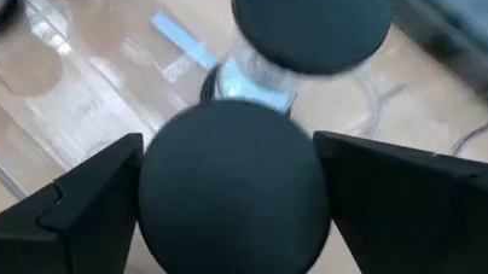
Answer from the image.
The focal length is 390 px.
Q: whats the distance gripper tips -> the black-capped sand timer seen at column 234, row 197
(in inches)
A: 1.0 inches
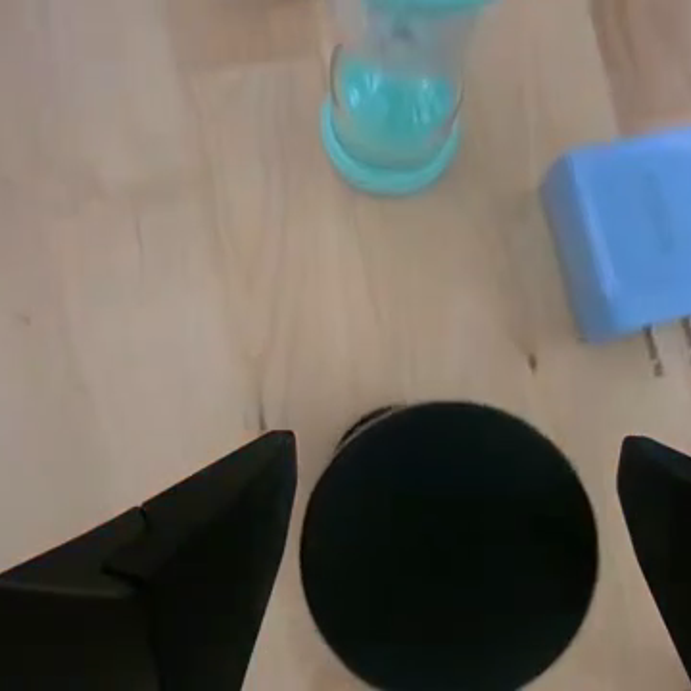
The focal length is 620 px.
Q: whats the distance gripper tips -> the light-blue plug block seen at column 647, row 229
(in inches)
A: 4.0 inches
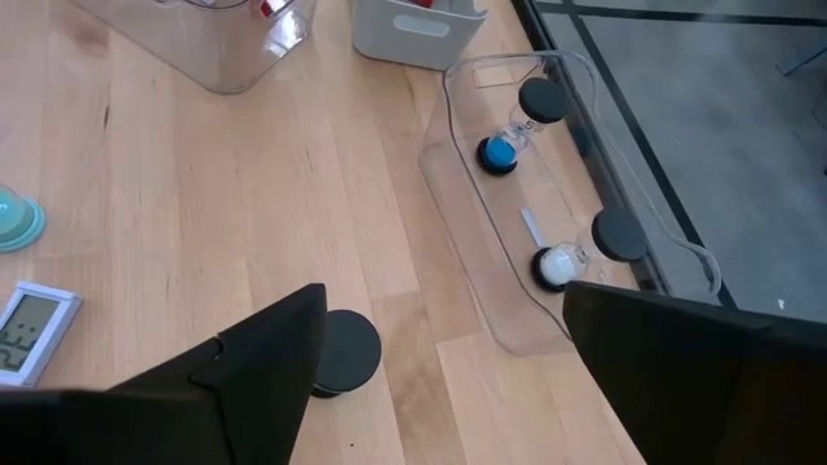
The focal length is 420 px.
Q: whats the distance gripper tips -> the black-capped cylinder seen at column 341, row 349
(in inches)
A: 5.9 inches
